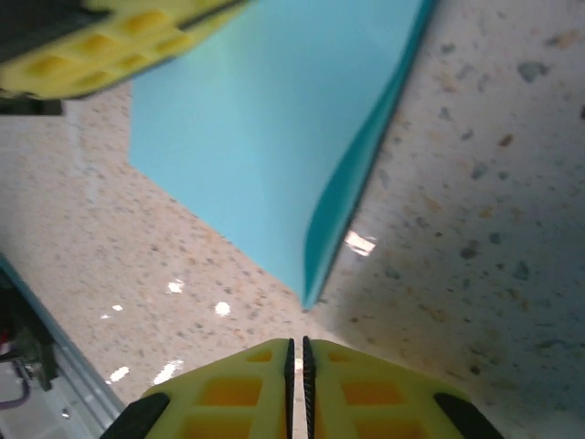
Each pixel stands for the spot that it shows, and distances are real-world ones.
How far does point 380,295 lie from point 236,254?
0.052 m

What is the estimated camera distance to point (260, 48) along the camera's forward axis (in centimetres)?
9.3

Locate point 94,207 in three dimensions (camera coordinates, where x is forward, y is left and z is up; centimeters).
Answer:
(18.0, 10.1, 0.8)

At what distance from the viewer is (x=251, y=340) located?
12.7 cm

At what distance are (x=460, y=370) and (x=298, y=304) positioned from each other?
4.6 cm

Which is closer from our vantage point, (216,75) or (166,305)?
(216,75)

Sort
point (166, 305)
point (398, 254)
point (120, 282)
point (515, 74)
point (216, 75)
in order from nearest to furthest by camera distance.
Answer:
point (515, 74) < point (398, 254) < point (216, 75) < point (166, 305) < point (120, 282)

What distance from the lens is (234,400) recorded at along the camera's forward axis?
70 millimetres

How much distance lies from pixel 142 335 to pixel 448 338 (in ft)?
0.513

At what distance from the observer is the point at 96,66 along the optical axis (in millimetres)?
85

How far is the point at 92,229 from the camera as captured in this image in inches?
7.41

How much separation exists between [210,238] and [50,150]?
0.134 m

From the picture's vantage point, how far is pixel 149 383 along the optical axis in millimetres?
194

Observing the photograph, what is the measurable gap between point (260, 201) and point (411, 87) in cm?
5.2

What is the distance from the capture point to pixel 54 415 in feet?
1.157

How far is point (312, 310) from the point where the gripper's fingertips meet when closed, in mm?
15

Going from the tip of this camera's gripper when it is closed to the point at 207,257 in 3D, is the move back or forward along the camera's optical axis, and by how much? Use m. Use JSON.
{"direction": "forward", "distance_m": 0.037}

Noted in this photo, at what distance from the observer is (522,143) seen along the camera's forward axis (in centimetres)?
6.3

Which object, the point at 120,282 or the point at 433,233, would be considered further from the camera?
the point at 120,282

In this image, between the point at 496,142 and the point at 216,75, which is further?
the point at 216,75

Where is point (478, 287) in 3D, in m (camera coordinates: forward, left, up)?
(0.074, -0.038, -0.013)

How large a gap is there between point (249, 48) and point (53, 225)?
198 millimetres

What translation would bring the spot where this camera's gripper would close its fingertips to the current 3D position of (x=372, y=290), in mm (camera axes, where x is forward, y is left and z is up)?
(-3, -18, 18)

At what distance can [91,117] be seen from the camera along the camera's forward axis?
15.8cm

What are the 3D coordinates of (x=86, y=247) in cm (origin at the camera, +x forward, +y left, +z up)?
(20.0, 11.7, -1.4)

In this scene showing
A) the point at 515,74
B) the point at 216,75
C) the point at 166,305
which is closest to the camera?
the point at 515,74

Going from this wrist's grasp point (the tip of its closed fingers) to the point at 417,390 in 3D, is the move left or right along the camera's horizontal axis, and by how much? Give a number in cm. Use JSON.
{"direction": "right", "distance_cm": 2.0}
